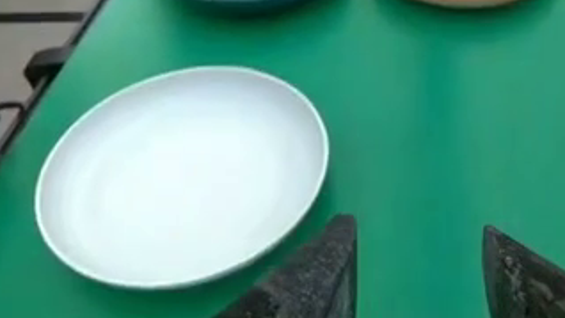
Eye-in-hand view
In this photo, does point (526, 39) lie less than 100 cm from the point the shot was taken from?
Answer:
Yes.
